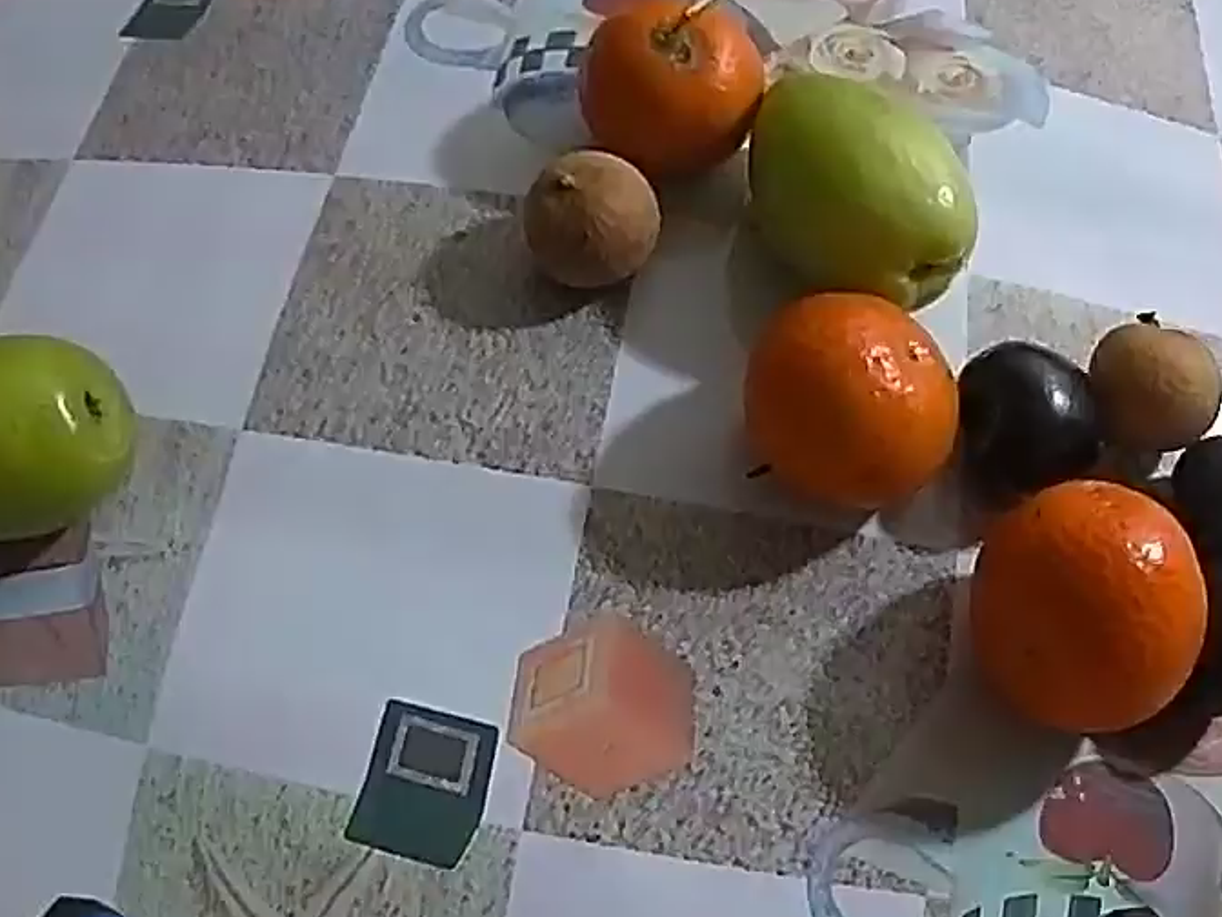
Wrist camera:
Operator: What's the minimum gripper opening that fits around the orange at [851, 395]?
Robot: 3.6 centimeters
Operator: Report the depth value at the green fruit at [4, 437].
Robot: 17.0 centimeters
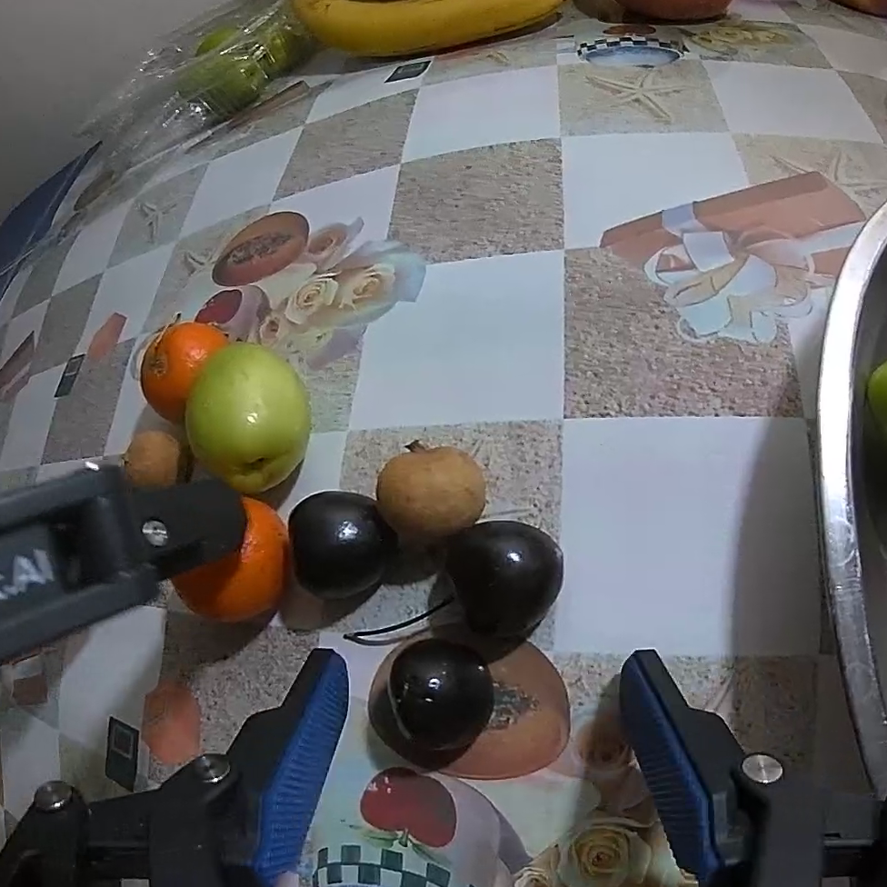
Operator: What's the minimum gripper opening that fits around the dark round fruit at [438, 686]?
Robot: 2.4 centimeters
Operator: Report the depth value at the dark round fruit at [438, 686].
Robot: 11.9 centimeters
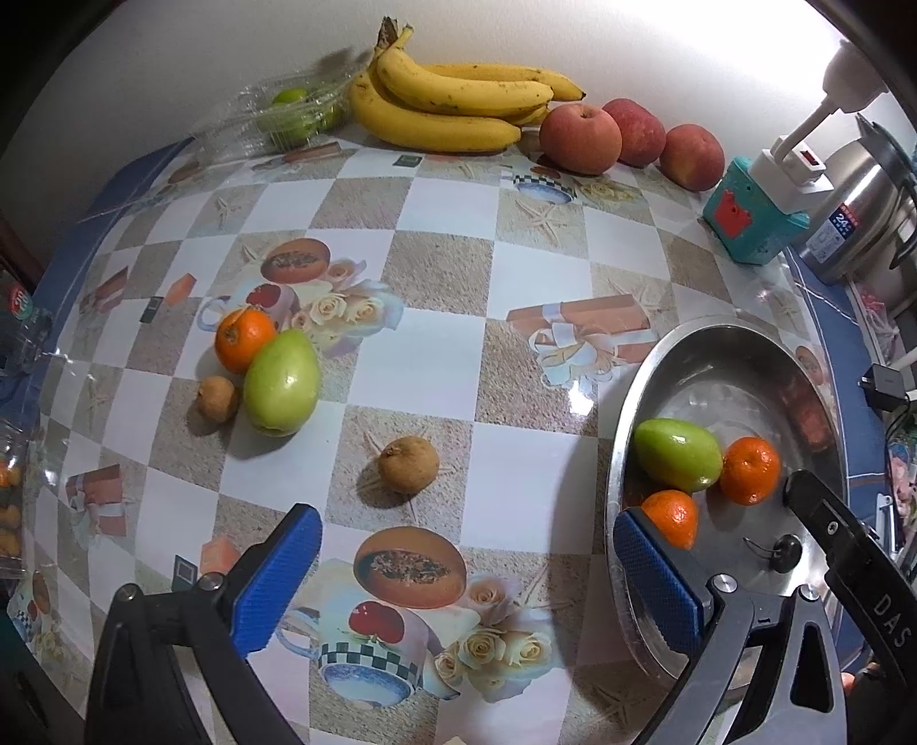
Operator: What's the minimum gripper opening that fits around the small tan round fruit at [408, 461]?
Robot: 2.7 centimeters
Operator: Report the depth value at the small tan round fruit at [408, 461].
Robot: 14.9 centimeters
